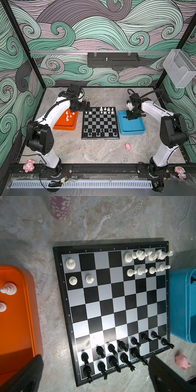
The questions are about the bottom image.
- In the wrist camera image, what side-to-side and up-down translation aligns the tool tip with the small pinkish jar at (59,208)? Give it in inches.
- 2.2 inches left, 5.0 inches up
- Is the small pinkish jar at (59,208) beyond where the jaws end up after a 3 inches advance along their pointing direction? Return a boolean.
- true
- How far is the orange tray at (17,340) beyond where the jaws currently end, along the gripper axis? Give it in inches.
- 3.7 inches
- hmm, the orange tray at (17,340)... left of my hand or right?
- left
